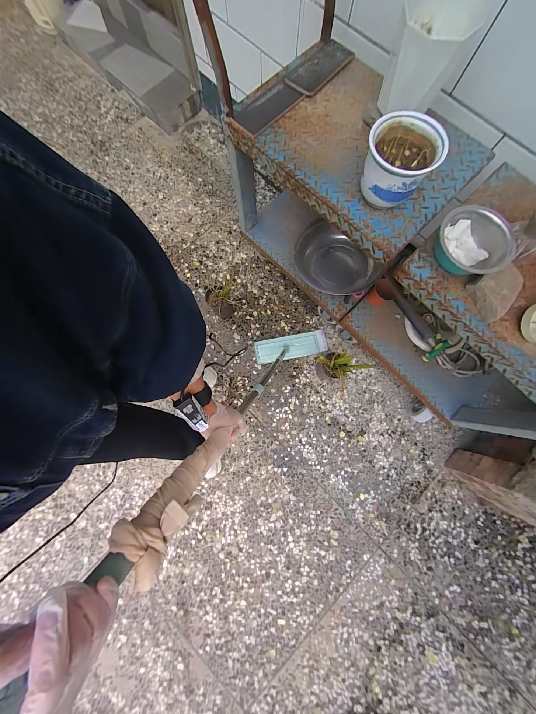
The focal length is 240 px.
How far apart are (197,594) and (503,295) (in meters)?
1.577

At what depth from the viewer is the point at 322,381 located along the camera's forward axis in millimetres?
1225

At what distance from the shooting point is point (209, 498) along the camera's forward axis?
1.123 m

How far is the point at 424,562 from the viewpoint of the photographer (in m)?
1.072

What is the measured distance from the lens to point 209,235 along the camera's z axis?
1.345 meters

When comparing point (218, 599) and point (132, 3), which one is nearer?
point (218, 599)

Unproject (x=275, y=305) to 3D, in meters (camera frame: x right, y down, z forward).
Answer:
(0.042, -0.283, 1.296)

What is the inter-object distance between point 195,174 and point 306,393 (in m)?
1.440

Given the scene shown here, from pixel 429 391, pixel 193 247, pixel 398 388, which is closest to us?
pixel 429 391

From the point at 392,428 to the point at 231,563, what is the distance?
995mm

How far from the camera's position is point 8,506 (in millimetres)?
207

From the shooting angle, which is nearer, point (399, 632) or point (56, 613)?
point (56, 613)

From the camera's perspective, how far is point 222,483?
1139mm

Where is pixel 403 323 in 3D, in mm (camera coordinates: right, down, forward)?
(608, -151, 1056)

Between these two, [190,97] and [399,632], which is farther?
[190,97]

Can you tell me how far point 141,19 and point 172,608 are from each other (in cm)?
295.6

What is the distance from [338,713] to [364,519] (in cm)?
73.2

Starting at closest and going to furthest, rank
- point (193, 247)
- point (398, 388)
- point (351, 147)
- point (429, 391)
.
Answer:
point (351, 147)
point (429, 391)
point (398, 388)
point (193, 247)

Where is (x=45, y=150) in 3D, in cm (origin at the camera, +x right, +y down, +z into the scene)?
(-13.5, -12.6, 14.4)

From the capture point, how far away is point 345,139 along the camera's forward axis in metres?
0.661

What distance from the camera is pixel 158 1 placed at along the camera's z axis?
3.644ft

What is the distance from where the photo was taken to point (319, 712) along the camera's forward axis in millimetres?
967

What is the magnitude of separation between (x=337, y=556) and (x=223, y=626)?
0.591 m
